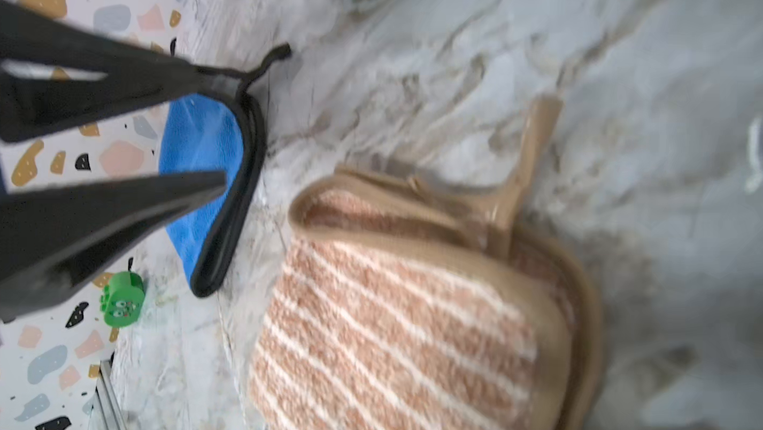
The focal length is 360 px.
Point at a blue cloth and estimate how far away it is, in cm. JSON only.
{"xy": [201, 144], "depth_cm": 32.1}
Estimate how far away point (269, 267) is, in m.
0.25
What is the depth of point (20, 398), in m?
0.54
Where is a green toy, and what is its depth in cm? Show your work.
Location: (123, 296)
Edges: (122, 272), (122, 326)
Apparent size = 326 - 272 = 54 px
Physical size: about 6.7 cm
Distance from the camera = focal length * physical size / apparent size = 360 * 6.7 / 54 = 44.7 cm
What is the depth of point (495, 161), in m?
0.14
